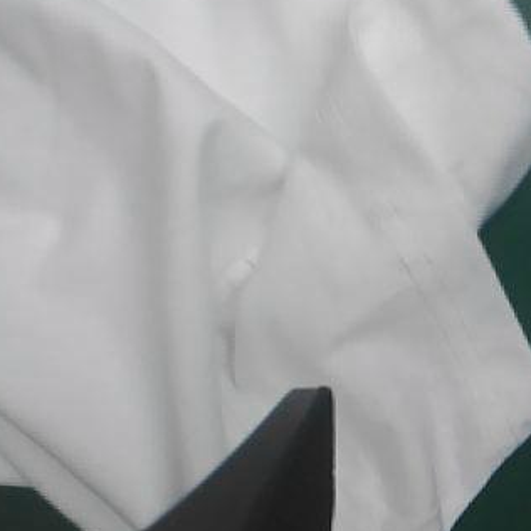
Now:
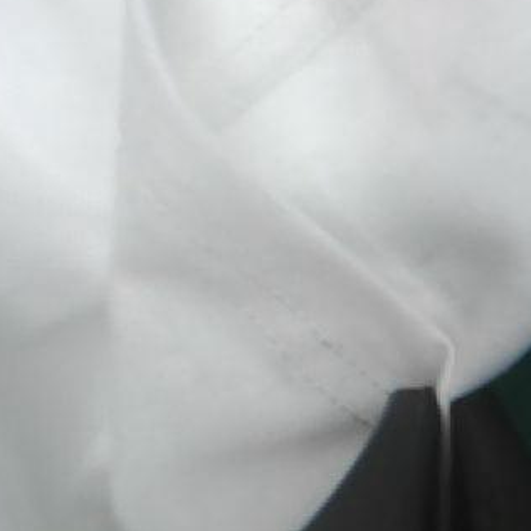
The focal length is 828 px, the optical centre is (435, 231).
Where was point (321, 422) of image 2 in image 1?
[361, 263]
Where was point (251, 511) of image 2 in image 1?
[313, 315]
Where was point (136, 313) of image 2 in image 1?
[264, 199]
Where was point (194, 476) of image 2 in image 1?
[283, 292]
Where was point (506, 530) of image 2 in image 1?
on the gripper
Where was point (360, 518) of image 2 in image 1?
on the gripper
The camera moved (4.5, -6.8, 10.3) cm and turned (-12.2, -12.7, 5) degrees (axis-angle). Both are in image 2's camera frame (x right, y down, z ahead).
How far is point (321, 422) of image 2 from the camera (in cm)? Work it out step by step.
In image 1: (361, 263)
Lens distortion: small
Corrected for the turn = (361, 263) rotated by (12.2, 12.7, -5) degrees = (541, 83)
Shift in y = 83 - 422 = -339 px
Pixels from centre = 83 - 231 = -148 px
Depth = (focal length * move down - pixels from centre * move ahead) / shift = (828 * (-6.8) - (-148) * 10.3) / (-339) = (-5630.4 - (-1524.4)) / (-339) = -4106 / (-339) = 12.1 cm
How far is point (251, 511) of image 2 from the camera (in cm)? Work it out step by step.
In image 1: (313, 315)
Lens distortion: small
Corrected for the turn = (313, 315) rotated by (12.2, 12.7, -5) degrees = (498, 140)
Shift in y = 140 - 511 = -371 px
Pixels from centre = 140 - 231 = -91 px
Depth = (focal length * move down - pixels from centre * move ahead) / shift = (828 * (-6.8) - (-91) * 10.3) / (-371) = (-5630.4 - (-937.3)) / (-371) = -4693.1 / (-371) = 12.6 cm
